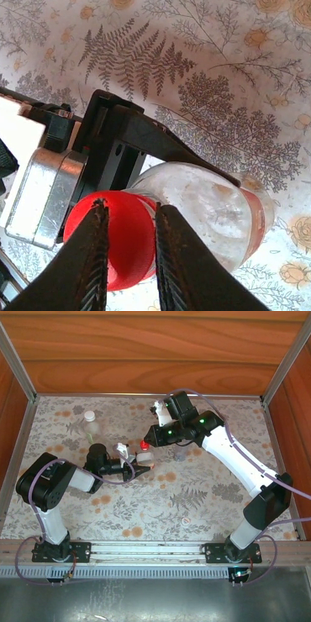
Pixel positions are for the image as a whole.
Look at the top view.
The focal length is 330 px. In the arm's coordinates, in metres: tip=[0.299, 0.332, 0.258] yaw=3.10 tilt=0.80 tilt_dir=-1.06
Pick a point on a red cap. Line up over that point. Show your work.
Red cap: at (123, 246)
Spot straight below the gripper: (133, 222)
Gap right in the picture ≈ -0.003 m
Gap up in the picture ≈ -0.007 m
Picture right, in the arm's axes = (cos(yaw), sin(yaw)) = (cos(3.10), sin(3.10)) = (-0.999, 0.042)
Picture up, in the arm's axes = (-sin(yaw), cos(yaw)) = (-0.042, -0.999)
Move = gap right · picture right + gap up · picture up = -0.003 · (-0.999, 0.042) + (-0.007) · (-0.042, -0.999) = (0.003, 0.007) m
New position = tip + move = (0.299, 0.332) + (0.003, 0.007) = (0.302, 0.339) m
Length of the move = √(0.003² + 0.007²) = 0.008 m
Lined up before the move (within 0.02 m)? 0.008 < 0.02, so yes
